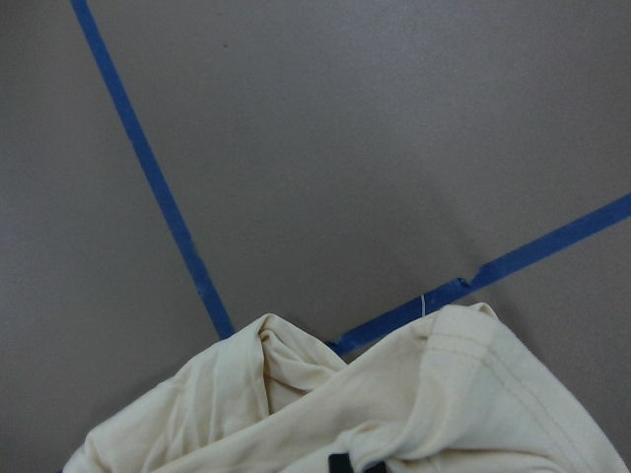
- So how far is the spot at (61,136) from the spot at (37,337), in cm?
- 12.6 cm
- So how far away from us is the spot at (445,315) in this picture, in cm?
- 20.4 cm
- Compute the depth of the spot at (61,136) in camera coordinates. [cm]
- 28.9 cm
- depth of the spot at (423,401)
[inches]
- 7.8 in
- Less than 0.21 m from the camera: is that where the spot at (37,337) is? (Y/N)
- N
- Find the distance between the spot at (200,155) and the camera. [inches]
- 10.6 in
